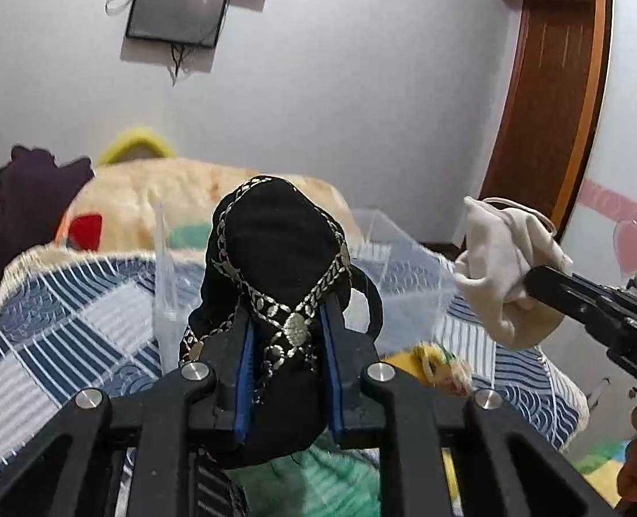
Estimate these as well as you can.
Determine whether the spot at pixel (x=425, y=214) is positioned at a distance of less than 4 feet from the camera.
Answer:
no
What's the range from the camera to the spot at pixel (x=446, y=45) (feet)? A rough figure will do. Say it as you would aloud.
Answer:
six feet
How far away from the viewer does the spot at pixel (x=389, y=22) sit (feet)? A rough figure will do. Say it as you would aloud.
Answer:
five feet
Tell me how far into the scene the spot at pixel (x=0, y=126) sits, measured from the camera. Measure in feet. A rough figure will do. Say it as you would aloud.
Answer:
three feet
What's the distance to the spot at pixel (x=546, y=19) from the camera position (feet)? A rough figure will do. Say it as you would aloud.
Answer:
five feet
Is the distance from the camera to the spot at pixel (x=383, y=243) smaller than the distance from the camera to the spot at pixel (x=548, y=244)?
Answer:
no
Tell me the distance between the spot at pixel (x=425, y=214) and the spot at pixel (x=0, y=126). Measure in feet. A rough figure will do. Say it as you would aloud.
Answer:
eight feet
